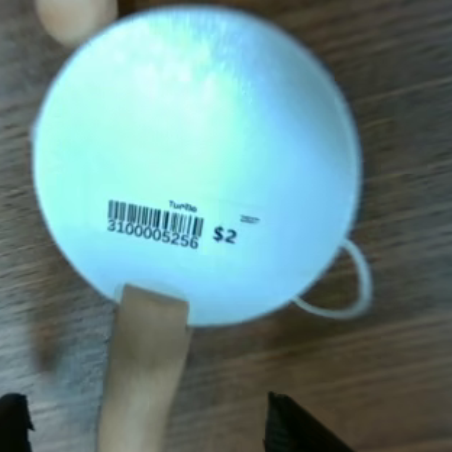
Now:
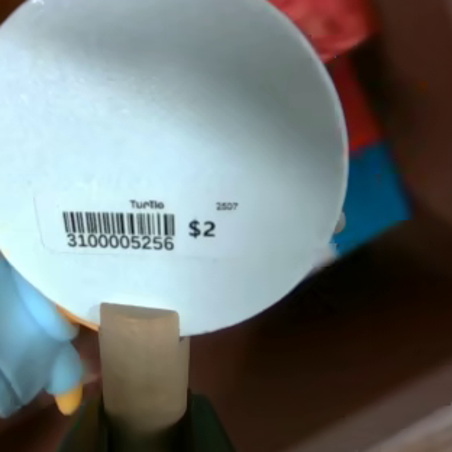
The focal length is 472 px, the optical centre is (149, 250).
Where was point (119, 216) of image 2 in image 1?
moved
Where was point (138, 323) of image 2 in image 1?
moved
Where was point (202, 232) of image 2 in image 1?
moved
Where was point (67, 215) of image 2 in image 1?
moved
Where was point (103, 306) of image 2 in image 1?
moved
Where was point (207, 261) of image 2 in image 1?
moved
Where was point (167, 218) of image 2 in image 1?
moved
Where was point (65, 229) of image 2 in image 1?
moved
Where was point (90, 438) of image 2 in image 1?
on the gripper
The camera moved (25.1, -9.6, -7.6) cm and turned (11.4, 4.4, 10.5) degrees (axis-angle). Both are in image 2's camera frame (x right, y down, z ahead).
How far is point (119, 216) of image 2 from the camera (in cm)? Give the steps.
In image 1: it moved, so can't triangulate
Estimated depth ≈ 7.5 cm
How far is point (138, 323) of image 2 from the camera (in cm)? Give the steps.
In image 1: it moved, so can't triangulate
Estimated depth ≈ 7.9 cm
